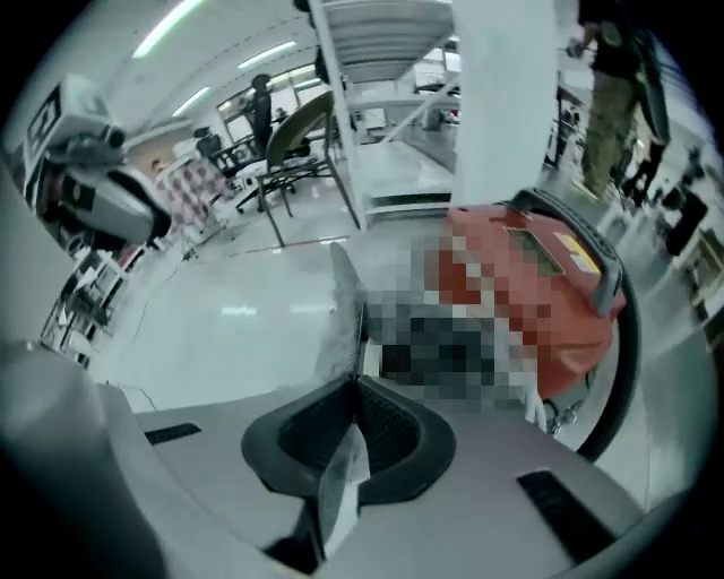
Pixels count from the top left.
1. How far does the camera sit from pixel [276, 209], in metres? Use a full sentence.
From the viewpoint of this photo, pixel [276, 209] is 1.267 m away.
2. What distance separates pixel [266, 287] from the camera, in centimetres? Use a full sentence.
The z-distance from the camera to pixel [266, 287] is 74.3 cm.
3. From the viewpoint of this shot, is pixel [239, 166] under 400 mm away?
No
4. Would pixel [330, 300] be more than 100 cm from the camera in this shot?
No
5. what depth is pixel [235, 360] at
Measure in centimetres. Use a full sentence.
The range from the camera to pixel [235, 360] is 54.5 cm.
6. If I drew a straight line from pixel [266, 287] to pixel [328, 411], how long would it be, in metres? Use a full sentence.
The vector from pixel [266, 287] to pixel [328, 411] has a length of 0.786 m.
